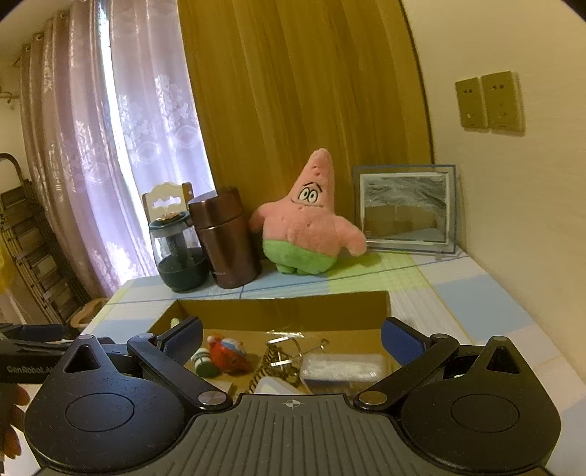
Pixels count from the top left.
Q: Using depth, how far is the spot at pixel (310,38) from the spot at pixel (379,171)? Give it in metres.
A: 0.325 metres
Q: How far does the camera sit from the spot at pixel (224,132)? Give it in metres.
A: 0.535 metres
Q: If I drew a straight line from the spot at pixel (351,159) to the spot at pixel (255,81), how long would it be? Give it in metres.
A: 0.265 metres
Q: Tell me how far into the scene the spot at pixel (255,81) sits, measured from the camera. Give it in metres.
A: 0.487 metres
